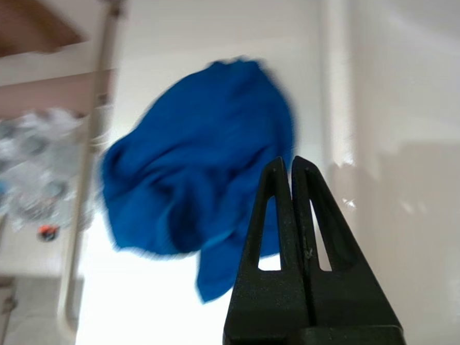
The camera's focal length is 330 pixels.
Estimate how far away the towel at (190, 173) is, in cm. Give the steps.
True span ≈ 16.3 cm
Edges: (153, 253), (244, 60)
Span in the image = sqrt((244 - 153)^2 + (253 - 60)^2) = 213 px
Depth = focal length * true span / span in the image = 330 * 16.3 / 213 = 25.3 cm
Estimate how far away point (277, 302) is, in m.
0.076
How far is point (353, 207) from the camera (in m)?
0.211
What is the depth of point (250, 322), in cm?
7.1
